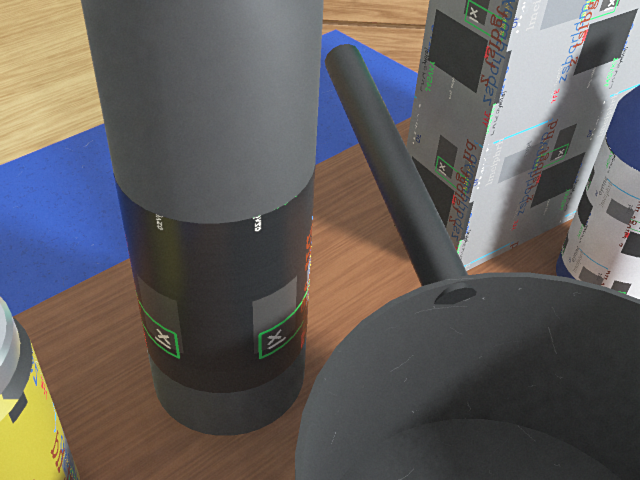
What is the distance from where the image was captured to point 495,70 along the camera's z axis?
14.94 inches

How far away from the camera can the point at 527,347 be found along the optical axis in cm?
35.7

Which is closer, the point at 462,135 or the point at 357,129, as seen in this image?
the point at 357,129

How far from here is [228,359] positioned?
0.344m

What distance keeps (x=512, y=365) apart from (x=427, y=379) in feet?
0.145

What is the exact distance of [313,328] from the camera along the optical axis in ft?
1.468

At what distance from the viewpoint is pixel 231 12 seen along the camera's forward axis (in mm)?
231

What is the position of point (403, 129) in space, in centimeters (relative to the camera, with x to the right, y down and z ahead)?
(7.1, -9.4, 61.2)

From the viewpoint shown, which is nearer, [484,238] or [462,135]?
[462,135]

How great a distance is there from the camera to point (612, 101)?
18.21 inches

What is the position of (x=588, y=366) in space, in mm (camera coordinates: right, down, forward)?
(132, 62, 353)

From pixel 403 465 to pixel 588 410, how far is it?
100 mm

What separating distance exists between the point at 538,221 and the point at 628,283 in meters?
0.081

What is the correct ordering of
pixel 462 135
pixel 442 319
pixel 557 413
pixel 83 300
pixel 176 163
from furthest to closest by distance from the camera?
pixel 83 300 → pixel 462 135 → pixel 557 413 → pixel 442 319 → pixel 176 163

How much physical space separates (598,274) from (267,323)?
23.2cm

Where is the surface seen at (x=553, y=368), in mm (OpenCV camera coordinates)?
(118, 65, 363)

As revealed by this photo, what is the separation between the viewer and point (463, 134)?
1.376 feet

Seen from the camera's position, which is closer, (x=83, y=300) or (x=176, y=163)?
(x=176, y=163)

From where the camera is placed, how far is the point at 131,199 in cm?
29.2

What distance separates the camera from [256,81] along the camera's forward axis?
0.808ft

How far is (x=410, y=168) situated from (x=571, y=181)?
7.34 inches

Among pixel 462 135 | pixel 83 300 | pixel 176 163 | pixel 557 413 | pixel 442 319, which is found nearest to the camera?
pixel 176 163

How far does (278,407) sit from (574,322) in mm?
161
